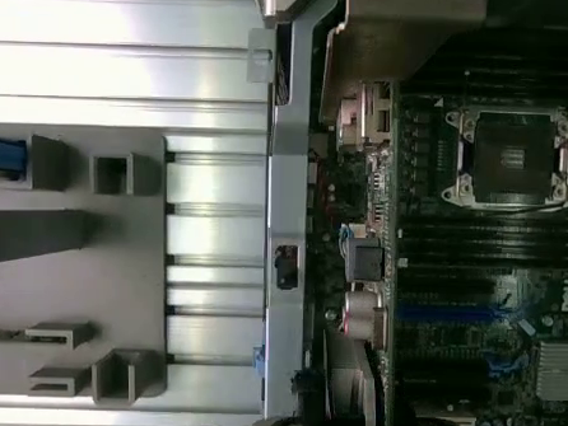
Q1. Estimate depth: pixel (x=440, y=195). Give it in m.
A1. 0.365 m

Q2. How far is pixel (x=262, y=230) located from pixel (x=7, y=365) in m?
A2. 0.229 m

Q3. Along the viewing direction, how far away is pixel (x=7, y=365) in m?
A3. 0.403 m

